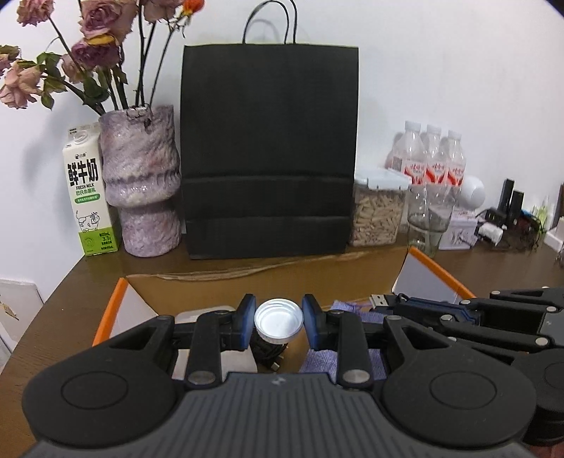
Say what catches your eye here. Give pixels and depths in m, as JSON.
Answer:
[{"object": "purple vase", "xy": [145, 180], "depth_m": 0.346}, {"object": "desk", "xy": [71, 292], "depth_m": 0.303}, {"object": "milk carton", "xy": [89, 197], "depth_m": 0.363}, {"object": "silver cap", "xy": [279, 321], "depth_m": 0.135}, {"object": "orange box", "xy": [106, 314], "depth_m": 0.178}]

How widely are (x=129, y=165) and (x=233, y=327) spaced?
32.7 centimetres

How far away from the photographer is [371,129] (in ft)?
1.538

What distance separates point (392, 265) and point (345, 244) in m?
0.129

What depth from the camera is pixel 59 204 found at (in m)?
0.446

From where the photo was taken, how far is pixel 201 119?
33.0 centimetres

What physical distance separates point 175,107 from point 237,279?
33.5 cm

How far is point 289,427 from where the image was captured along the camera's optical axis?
0.140 ft

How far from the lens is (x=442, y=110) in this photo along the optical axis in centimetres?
45.6

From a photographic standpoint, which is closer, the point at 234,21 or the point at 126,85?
the point at 126,85

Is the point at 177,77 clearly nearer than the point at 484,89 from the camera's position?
Yes

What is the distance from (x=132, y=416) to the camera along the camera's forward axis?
39mm

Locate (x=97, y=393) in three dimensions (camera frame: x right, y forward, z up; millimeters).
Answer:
(-43, 43, -38)

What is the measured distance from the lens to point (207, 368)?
0.063m

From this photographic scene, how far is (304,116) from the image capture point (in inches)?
13.43

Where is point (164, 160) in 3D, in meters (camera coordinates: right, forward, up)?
(-0.174, 0.357, 0.113)

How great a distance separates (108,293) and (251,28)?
498mm

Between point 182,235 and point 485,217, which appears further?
point 485,217
